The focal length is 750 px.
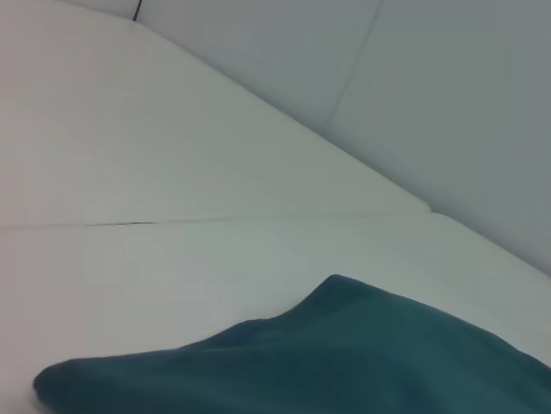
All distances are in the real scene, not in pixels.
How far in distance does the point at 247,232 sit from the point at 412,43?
0.440 m

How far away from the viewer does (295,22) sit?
992 mm

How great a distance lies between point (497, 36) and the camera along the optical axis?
2.735 feet

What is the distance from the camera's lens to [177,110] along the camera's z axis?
795 mm

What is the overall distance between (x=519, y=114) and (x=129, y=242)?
0.520 metres

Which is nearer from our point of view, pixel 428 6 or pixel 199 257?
pixel 199 257

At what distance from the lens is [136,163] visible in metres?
0.601

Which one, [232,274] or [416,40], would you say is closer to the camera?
[232,274]

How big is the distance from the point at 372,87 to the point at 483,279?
331mm

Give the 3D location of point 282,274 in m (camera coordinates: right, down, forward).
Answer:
(0.005, 0.046, 0.513)

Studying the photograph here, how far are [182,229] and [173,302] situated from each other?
0.103m

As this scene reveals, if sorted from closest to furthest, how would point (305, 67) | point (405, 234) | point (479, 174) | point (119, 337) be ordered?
point (119, 337)
point (405, 234)
point (479, 174)
point (305, 67)

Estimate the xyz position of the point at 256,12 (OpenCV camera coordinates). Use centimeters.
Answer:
(-2.6, -26.6, 103.0)

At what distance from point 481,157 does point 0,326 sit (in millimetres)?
626

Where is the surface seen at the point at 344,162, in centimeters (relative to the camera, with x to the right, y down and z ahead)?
(8.1, -5.3, 88.5)

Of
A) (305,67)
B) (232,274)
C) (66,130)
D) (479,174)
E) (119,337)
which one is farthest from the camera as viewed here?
(305,67)

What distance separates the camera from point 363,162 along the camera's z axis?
0.932 m

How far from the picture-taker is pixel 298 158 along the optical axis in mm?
817

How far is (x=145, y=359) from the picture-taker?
0.347m

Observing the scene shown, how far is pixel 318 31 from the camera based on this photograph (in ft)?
3.192

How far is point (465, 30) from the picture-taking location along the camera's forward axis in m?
0.856

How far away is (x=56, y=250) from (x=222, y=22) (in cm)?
70.0

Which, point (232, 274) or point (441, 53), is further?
point (441, 53)
